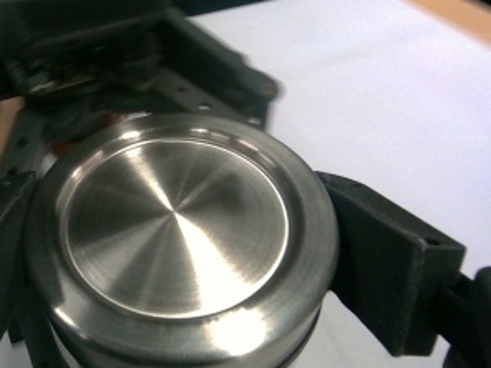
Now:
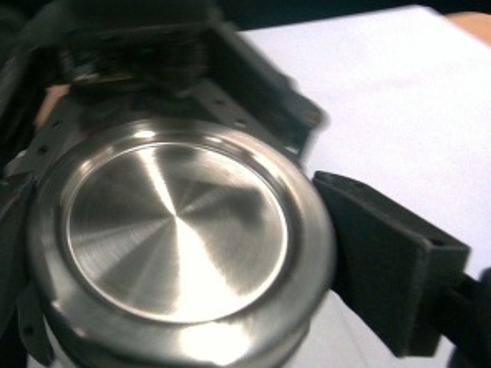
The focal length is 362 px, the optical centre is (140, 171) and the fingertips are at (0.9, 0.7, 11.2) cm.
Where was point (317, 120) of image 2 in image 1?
[274, 91]
